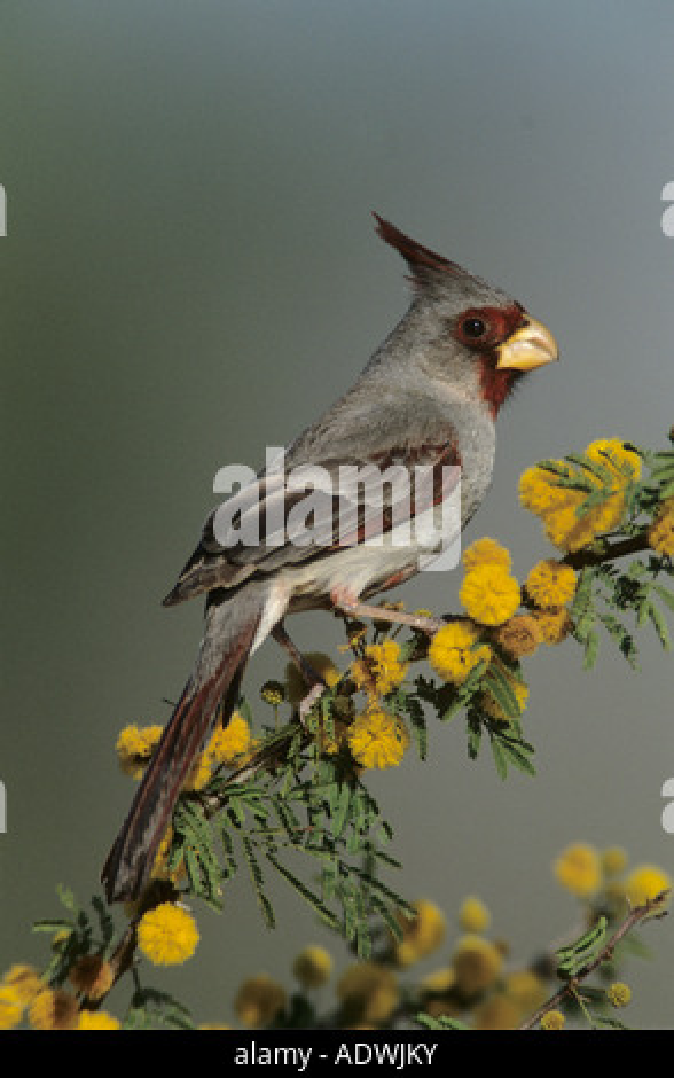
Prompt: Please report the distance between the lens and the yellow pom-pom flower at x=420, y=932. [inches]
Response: It's roughly 16.9 in from the lens.

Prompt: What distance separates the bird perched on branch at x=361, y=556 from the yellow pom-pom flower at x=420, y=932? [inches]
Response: Just about 5.6 in.

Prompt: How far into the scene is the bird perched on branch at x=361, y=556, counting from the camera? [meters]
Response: Depth: 0.540 m.

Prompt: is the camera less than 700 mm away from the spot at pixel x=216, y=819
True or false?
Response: true

